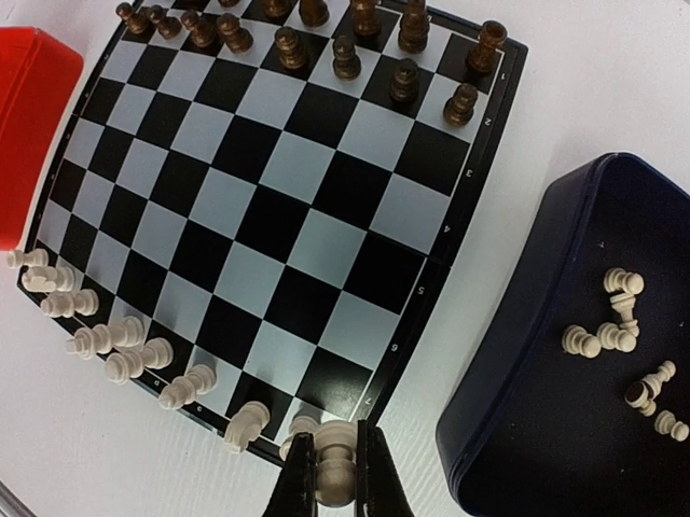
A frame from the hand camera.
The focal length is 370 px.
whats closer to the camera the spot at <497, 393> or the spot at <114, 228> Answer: spot at <497, 393>
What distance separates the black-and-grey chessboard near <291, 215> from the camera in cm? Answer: 18.9
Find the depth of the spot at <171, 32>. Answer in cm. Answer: 19.8
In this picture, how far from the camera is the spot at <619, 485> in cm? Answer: 17.2
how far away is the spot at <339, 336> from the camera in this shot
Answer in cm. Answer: 18.5
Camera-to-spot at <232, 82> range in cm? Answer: 19.5
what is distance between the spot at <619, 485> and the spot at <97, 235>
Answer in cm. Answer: 39.4
